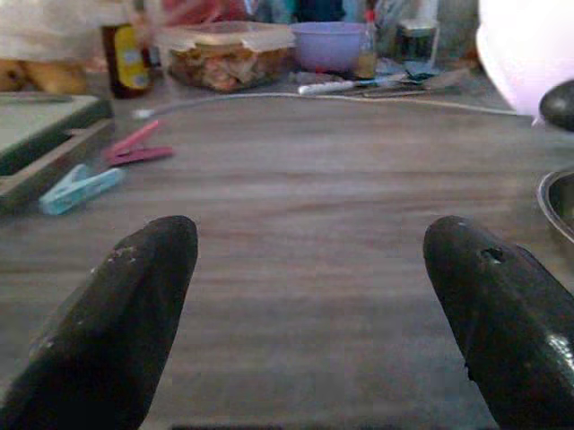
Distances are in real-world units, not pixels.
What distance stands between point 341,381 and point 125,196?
18.0 centimetres

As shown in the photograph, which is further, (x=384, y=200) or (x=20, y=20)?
(x=20, y=20)

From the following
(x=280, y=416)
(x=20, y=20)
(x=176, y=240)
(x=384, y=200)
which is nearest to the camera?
(x=176, y=240)

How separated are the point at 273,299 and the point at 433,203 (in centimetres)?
12.5

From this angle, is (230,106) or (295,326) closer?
(295,326)

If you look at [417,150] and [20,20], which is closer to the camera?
[417,150]

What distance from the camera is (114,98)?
43.6cm

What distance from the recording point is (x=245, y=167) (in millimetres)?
270

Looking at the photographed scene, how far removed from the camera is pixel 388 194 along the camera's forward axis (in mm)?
234

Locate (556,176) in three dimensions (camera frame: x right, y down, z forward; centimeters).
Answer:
(16.8, -2.5, 22.7)

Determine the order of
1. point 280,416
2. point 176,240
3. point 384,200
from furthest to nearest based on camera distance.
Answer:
point 384,200
point 280,416
point 176,240

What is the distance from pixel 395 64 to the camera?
21.22 inches

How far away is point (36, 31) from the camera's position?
0.363 meters

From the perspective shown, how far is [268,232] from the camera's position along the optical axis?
0.662 ft

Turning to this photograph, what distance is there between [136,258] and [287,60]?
0.460 m

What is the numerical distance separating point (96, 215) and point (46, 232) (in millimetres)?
27

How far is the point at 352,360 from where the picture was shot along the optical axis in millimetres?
134

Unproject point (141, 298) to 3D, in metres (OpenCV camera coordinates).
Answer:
(-0.027, 0.015, 0.065)

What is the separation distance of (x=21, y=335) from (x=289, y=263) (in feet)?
0.377

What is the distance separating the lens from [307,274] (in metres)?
0.173

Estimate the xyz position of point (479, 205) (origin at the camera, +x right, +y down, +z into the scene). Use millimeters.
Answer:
(116, -6, 223)

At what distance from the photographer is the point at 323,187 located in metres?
0.243

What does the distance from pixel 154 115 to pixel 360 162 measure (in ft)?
0.765
